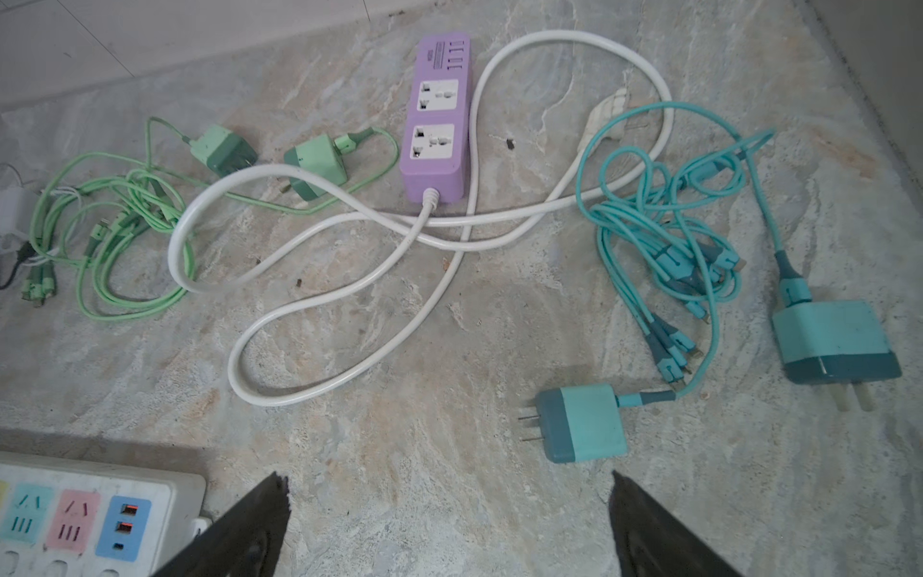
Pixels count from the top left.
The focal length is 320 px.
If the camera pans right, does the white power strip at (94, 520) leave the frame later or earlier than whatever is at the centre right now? Earlier.
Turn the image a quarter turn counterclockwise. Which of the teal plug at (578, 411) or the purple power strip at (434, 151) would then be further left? The purple power strip.
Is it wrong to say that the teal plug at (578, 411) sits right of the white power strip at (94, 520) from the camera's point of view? No.
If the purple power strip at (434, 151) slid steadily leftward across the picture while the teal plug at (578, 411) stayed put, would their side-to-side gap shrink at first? No.
